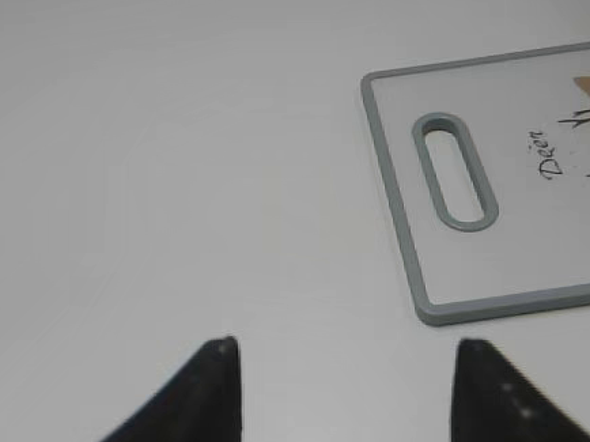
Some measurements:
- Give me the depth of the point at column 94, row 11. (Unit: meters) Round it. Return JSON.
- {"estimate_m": 0.63}
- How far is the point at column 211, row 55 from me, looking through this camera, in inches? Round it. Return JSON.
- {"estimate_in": 22}
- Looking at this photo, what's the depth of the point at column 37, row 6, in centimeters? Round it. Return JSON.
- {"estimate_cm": 65}
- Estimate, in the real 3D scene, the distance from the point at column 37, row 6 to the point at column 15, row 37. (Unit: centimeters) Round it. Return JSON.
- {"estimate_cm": 5}
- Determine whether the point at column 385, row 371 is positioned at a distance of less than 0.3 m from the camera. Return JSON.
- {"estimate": false}
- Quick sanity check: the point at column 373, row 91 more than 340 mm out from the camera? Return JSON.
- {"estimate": true}
